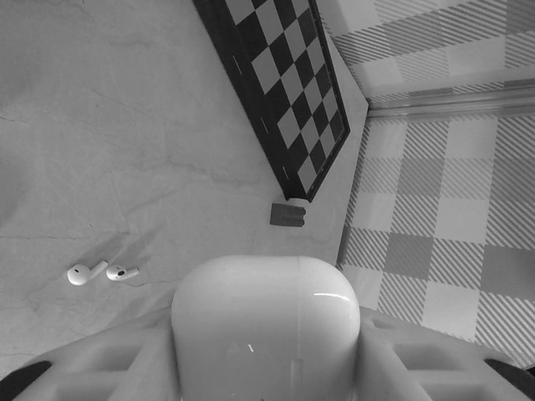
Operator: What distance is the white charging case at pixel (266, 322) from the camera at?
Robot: 6.6 cm
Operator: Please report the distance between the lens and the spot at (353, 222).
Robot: 77.6 cm
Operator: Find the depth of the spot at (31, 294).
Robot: 24.1 cm
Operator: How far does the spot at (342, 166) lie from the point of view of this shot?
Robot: 66.7 cm
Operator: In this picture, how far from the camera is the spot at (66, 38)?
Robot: 24.6 cm
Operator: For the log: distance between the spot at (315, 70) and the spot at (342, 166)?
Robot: 24.7 cm
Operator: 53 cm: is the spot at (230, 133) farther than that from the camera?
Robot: no
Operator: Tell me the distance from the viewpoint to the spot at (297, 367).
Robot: 6.7 cm
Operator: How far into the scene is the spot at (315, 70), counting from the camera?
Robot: 46.7 cm
